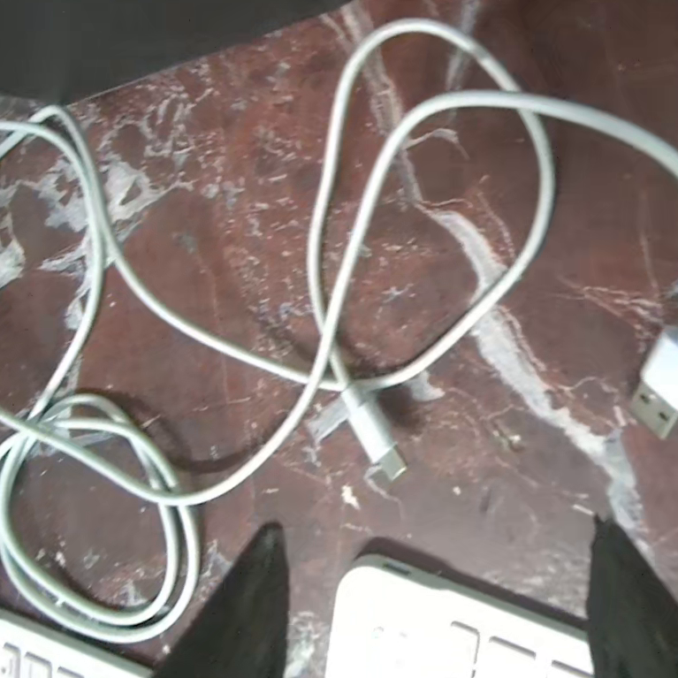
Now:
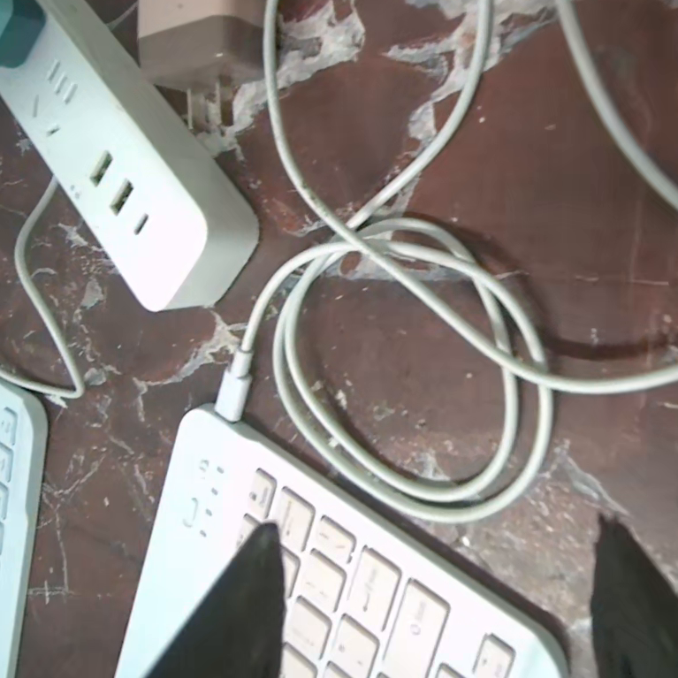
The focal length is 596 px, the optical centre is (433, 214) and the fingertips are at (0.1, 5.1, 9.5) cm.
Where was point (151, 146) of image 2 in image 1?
out of view
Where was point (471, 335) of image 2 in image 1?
[126, 482]
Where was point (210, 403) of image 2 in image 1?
out of view
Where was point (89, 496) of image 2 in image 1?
out of view
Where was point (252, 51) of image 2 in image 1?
out of view
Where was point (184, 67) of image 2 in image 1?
out of view
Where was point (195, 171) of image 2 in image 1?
out of view
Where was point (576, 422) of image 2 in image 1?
[218, 524]
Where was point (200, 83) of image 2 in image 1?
out of view
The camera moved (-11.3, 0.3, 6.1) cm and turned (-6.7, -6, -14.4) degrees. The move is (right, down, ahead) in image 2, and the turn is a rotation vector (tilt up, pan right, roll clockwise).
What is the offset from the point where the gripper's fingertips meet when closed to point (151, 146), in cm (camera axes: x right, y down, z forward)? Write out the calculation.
In image 1: out of view, so can't triangulate
Depth by eye ≈ 20.1 cm
Right of the camera ≈ -9.5 cm
Down from the camera ≈ -2.1 cm
From the fingertips = (right, down, depth) - fingertips = (-9.5, -2.1, 20.1) - (0.1, 5.1, 9.5) = (-9.6, -7.2, 10.6) cm
Between the fingers? no
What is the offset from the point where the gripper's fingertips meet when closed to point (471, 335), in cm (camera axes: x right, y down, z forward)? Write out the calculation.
In image 1: (126, 482)
Lens distortion: small
Without the rotation = (126, 482) rotated by (6.7, 6, 14.4) degrees = (167, 323)
Parallax in x = 167 - 471 = -304 px
Pixels from centre = 167 - 433 = -266 px
Depth = (focal length × move right - pixels from centre × move ahead) / parallax = (596 × (-11.3) - (-266) × 6.1) / (-304) = (-6734.8 - (-1622.6)) / (-304) = -5112.2 / (-304) = 16.8 cm
Right of the camera ≈ 1.1 cm
Down from the camera ≈ 3.2 cm
From the fingertips = (right, down, depth) - fingertips = (1.1, 3.2, 16.8) - (0.1, 5.1, 9.5) = (1.0, -1.9, 7.3) cm
Between the fingers? no
